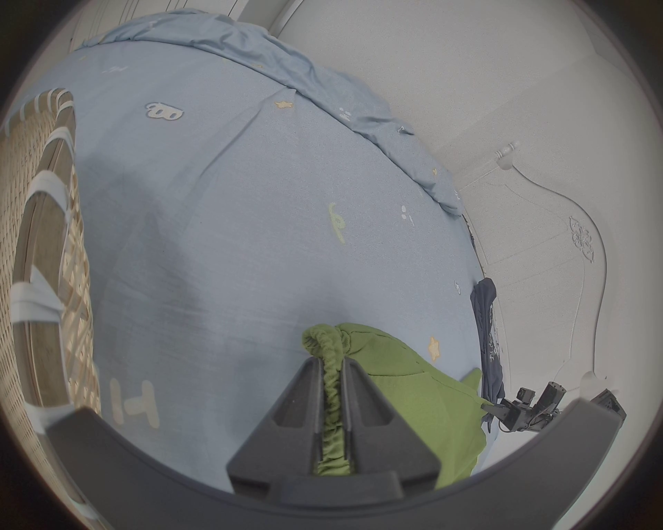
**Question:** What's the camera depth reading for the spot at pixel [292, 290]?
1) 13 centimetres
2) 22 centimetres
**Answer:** 1

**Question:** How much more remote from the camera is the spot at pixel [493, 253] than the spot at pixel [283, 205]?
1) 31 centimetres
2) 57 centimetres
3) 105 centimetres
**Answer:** 2

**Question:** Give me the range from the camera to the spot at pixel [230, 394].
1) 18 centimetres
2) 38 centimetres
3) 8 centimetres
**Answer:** 3

